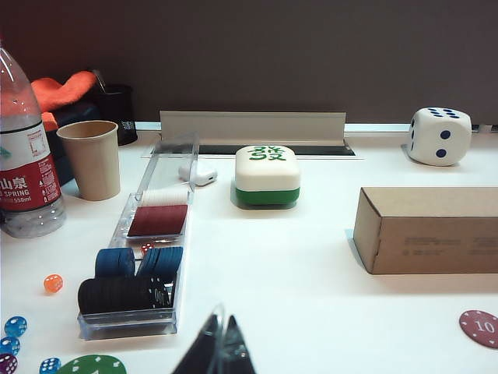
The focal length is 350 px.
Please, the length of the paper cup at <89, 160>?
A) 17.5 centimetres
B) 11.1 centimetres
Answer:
B
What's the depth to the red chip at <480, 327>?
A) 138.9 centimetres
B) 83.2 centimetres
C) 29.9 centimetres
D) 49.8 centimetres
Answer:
C
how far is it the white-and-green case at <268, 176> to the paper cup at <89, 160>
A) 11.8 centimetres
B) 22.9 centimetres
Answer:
B
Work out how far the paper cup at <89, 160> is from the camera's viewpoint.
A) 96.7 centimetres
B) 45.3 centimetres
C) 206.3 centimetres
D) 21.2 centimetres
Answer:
B
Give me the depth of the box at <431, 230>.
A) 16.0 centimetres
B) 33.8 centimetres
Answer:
B
